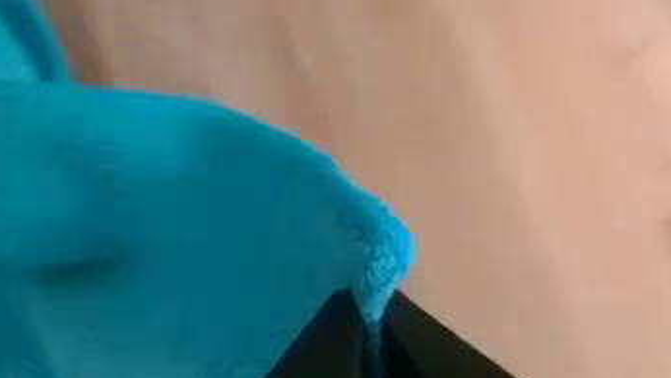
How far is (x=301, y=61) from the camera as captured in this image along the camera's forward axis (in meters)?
0.24

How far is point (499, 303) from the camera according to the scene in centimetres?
21.0

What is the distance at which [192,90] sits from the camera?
23.1cm

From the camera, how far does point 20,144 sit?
18.6cm

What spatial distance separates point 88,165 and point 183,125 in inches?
1.30

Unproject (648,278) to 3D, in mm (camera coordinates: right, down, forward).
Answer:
(105, 30, 215)

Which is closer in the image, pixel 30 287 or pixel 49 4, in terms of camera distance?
pixel 30 287

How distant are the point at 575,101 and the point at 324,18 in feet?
0.32

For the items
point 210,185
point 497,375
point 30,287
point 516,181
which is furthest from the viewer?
point 516,181

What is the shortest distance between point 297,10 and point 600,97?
11.7cm

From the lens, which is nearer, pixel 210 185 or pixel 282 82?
pixel 210 185

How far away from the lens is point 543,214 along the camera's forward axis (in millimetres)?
221

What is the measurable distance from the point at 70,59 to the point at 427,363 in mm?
203

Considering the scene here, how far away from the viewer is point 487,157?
0.23m

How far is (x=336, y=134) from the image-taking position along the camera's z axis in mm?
227

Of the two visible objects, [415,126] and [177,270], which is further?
[415,126]

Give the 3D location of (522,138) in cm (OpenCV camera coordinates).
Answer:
(6.7, -1.8, 23.0)

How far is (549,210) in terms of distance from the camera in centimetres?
22.1

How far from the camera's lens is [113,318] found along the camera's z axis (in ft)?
0.65

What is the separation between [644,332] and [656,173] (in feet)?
0.19

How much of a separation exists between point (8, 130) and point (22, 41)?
0.06 metres

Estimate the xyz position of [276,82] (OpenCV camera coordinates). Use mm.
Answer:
(-22, -39, 233)

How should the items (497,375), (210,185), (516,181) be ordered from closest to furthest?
1. (497,375)
2. (210,185)
3. (516,181)
